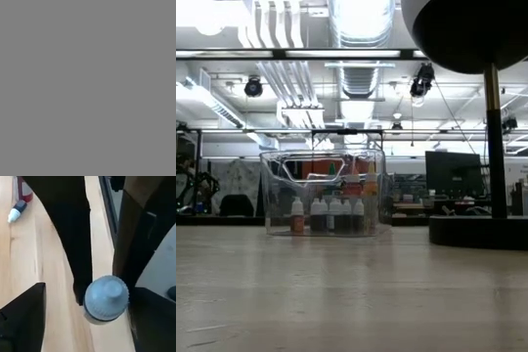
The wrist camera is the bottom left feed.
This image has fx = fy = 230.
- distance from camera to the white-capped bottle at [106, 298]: 3.3 inches
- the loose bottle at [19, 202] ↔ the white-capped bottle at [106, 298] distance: 14.4 inches
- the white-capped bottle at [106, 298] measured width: 0.7 inches
